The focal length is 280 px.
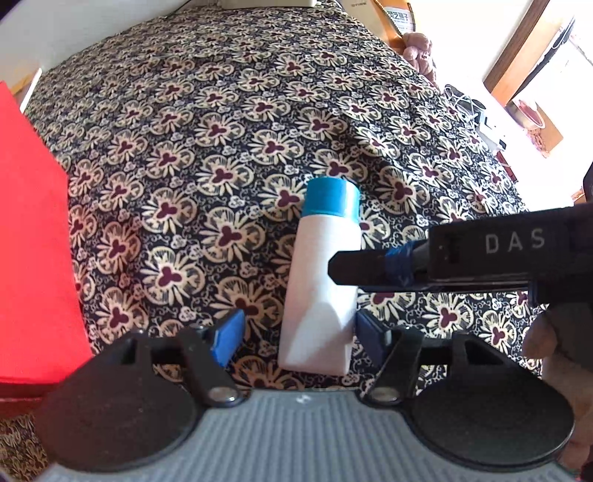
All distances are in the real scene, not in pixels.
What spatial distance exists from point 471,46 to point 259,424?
1.19 meters

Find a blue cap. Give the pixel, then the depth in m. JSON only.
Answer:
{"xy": [331, 197], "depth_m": 0.146}

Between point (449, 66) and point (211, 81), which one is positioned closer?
point (211, 81)

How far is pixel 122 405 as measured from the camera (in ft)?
0.15

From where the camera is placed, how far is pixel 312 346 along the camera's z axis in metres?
0.12

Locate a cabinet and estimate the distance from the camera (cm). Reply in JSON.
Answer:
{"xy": [512, 78], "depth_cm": 84.2}

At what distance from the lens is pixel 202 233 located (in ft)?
0.58

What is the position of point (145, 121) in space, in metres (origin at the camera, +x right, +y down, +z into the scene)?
(-0.152, -0.118, 0.209)

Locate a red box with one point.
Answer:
(30,241)

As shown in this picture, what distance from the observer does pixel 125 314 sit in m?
0.15

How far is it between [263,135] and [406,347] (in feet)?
0.64

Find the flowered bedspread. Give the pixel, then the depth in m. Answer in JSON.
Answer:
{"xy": [222, 122], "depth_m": 0.215}

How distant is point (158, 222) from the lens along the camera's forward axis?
17.4cm

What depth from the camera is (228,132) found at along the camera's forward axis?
21.2cm

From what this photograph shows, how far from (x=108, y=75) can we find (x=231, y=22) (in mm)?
196

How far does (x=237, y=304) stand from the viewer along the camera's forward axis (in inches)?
6.40

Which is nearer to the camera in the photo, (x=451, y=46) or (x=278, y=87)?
(x=278, y=87)

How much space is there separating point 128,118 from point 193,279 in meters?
0.19

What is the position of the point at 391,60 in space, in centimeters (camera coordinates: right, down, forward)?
(11.2, -24.3, 28.8)

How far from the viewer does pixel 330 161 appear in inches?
8.33

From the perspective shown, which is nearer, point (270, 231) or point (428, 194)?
point (270, 231)
